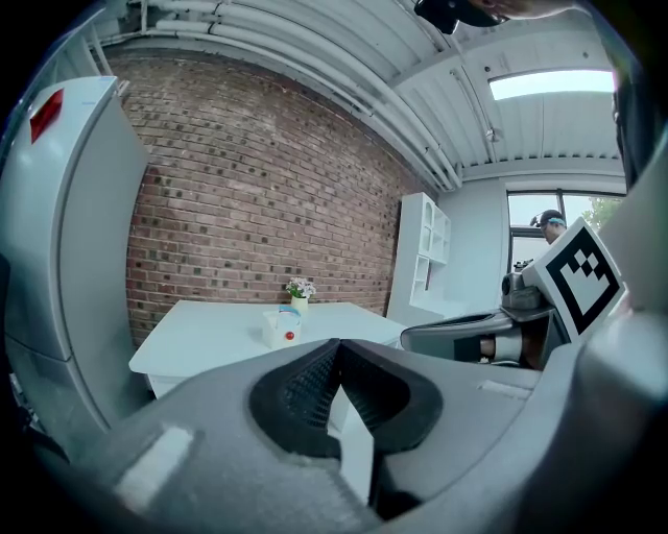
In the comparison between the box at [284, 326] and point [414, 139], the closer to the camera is the box at [284, 326].
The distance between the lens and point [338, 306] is one hundred sixteen centimetres.
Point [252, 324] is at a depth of sixty-two centimetres.
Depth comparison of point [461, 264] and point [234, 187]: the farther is point [461, 264].
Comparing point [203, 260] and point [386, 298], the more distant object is point [386, 298].
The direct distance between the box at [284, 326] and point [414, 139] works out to two hundred six centimetres.
